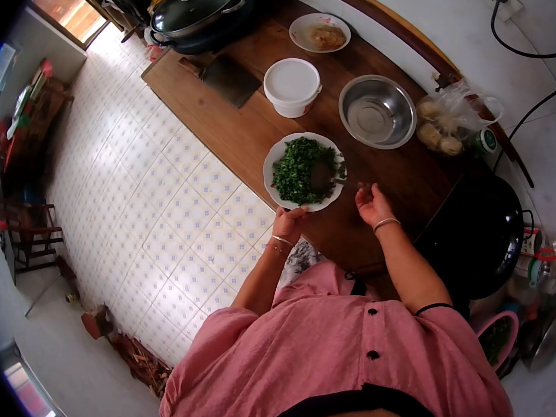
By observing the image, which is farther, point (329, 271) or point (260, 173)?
point (260, 173)

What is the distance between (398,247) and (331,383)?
0.317 meters

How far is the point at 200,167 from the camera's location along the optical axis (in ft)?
4.658

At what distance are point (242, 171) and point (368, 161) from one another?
1.127 feet

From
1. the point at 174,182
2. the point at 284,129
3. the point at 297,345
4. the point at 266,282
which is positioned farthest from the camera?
the point at 174,182

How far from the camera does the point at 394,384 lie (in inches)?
5.69

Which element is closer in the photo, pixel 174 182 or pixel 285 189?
pixel 285 189

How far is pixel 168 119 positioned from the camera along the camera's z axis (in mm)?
1454

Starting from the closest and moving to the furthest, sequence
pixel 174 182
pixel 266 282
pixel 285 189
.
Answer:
pixel 266 282
pixel 285 189
pixel 174 182

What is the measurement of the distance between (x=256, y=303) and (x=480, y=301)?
0.802 m

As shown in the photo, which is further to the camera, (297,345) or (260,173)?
(260,173)

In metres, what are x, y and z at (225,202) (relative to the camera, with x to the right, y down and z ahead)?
(-0.328, -0.036, 1.409)

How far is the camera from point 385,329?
23.0 cm

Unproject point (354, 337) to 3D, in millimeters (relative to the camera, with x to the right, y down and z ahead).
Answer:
(86, 154, 230)

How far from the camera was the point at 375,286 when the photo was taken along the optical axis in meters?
0.550

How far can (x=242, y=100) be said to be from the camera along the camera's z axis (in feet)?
1.992

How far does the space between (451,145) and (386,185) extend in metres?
0.235

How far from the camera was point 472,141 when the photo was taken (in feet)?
1.445

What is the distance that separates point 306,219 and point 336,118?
0.291m

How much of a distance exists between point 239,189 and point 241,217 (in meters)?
0.166

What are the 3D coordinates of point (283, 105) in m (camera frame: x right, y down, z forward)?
(0.006, -0.233, 0.483)

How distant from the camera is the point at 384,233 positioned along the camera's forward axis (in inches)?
17.42

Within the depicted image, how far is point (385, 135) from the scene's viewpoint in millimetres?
548
